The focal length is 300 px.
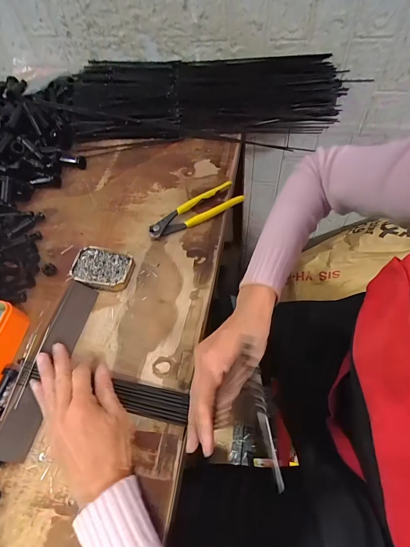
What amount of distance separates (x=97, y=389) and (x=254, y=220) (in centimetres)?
81.2

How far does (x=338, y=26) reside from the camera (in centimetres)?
55.9

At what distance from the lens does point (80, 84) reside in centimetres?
62.6

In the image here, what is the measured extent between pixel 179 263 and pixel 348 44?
53.8cm

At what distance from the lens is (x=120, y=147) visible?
594mm

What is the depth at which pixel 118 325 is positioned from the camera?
415 millimetres

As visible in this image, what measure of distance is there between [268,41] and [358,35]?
166mm

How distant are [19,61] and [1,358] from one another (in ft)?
2.268

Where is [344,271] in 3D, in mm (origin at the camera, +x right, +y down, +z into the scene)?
(408, -5, 874)

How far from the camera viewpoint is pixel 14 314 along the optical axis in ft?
1.321

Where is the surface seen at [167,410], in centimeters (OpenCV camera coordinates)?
(-4.3, 16.1, 35.1)

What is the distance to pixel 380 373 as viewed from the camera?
26.6 cm

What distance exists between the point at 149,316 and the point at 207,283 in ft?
0.309

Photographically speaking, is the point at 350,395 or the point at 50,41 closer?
the point at 350,395

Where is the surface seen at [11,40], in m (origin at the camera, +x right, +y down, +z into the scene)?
(-0.424, -0.510, 0.656)

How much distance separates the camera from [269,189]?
90.9cm

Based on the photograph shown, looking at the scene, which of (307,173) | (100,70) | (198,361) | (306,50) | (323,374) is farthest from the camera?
(100,70)

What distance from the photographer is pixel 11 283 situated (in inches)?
17.62

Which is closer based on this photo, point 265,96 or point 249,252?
point 265,96

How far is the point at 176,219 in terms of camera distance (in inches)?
19.53

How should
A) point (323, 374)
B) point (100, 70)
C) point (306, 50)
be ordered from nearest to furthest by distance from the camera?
point (323, 374), point (306, 50), point (100, 70)

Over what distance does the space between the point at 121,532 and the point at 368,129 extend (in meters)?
0.831

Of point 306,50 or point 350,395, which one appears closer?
point 350,395
